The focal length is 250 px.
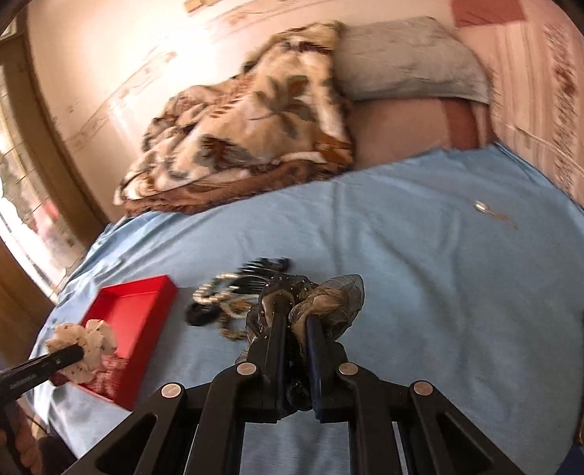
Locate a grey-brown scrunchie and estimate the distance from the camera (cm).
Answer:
(331, 300), 12.2 cm

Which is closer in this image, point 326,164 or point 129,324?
point 129,324

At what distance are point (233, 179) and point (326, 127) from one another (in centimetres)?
25.4

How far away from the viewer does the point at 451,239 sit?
278 millimetres

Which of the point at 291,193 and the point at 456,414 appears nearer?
the point at 456,414

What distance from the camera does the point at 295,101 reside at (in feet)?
1.538

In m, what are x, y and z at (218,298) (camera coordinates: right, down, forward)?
(-0.102, 0.084, 0.321)

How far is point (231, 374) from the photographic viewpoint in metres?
0.072

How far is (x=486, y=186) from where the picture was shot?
1.085ft

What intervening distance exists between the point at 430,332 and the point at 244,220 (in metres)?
0.405

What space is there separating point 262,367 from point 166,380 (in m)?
0.259

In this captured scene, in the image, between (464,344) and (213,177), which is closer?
(464,344)

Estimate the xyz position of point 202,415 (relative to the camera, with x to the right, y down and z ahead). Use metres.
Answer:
(-0.025, 0.049, 0.051)

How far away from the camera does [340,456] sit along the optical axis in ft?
0.441

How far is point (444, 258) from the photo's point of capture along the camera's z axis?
0.852 ft

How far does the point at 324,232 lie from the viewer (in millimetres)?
381

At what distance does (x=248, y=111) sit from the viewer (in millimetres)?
481

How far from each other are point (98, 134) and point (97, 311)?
3.420ft
